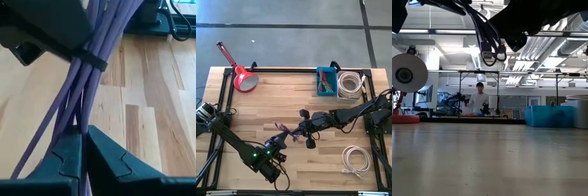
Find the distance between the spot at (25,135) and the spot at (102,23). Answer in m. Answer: 0.243 m.
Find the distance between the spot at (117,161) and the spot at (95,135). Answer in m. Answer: 0.024 m.
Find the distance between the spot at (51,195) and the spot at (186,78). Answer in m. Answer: 0.413 m.
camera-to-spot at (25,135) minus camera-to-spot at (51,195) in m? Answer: 0.260 m.
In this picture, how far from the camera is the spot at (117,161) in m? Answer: 0.069 m.
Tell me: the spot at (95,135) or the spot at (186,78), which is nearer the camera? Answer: The spot at (95,135).
